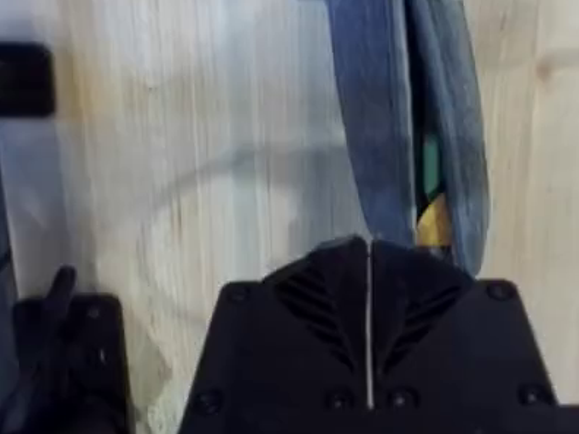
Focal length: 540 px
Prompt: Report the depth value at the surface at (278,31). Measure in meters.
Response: That's 0.352 meters.

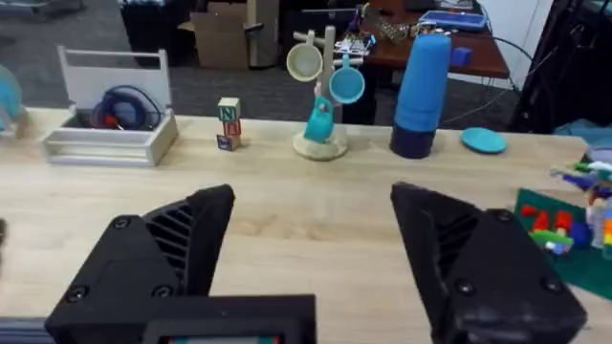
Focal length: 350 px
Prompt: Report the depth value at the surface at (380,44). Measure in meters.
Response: That's 1.448 meters.

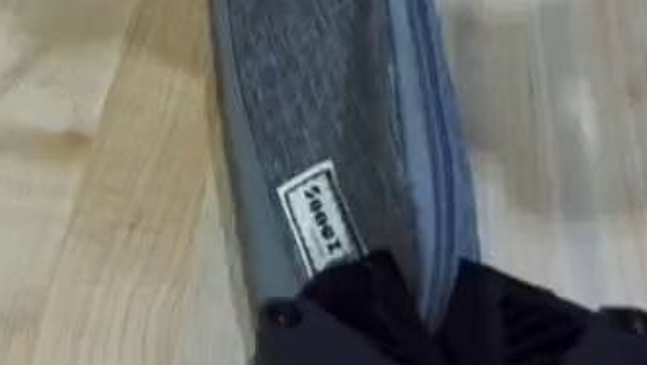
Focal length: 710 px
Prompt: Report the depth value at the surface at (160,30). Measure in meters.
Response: That's 0.305 meters.

